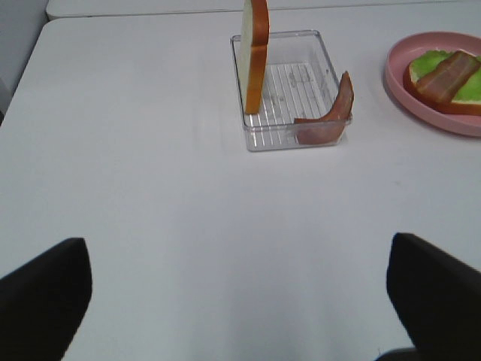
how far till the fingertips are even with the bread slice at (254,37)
The bread slice at (254,37): 358 mm.
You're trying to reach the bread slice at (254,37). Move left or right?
My answer: right.
